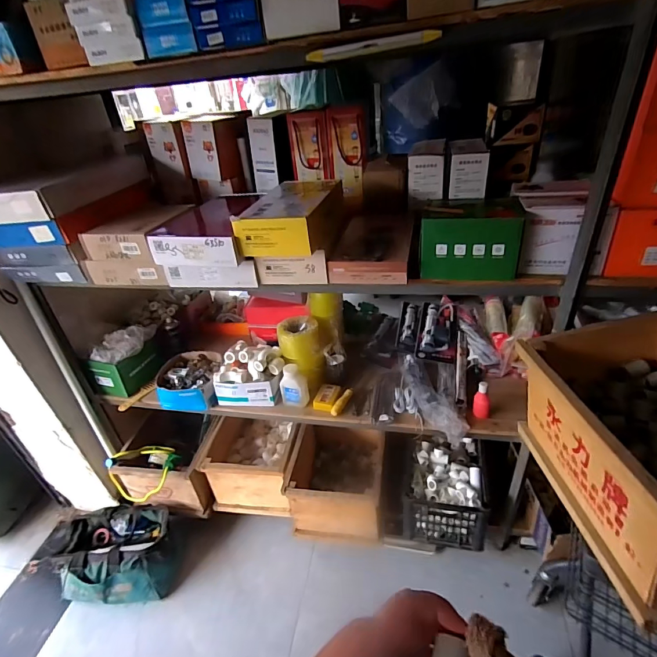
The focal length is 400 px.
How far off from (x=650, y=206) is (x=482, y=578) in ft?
4.004

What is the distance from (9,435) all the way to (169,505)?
2.146ft

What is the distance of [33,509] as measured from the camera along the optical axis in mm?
1827

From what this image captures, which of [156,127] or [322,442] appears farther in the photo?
[322,442]

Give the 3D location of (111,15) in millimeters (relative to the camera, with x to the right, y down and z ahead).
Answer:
(-401, -579, 734)

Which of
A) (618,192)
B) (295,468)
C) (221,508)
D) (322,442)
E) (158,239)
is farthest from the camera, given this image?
(322,442)

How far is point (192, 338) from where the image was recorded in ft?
5.402

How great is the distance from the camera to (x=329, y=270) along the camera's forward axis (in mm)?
929

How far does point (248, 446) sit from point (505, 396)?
3.357ft

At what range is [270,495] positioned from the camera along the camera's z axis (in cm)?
150.0

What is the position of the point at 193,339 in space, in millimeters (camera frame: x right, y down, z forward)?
(-561, 45, 1647)

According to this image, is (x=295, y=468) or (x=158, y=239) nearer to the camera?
(x=158, y=239)

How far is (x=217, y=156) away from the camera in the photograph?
4.045ft

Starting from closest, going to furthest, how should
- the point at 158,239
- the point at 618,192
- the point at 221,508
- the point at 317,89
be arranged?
the point at 618,192, the point at 158,239, the point at 221,508, the point at 317,89

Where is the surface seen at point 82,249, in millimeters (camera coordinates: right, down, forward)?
(-638, -204, 1026)

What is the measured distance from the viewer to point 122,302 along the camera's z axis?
151.2 centimetres

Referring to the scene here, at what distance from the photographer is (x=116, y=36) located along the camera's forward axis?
75.3 centimetres

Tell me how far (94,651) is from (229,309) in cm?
124.8

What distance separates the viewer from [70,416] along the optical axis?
1383 millimetres

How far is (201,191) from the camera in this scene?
4.296 ft

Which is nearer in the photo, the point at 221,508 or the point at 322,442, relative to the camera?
the point at 221,508

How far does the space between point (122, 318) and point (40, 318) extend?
0.993 feet

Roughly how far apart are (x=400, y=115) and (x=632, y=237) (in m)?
1.704
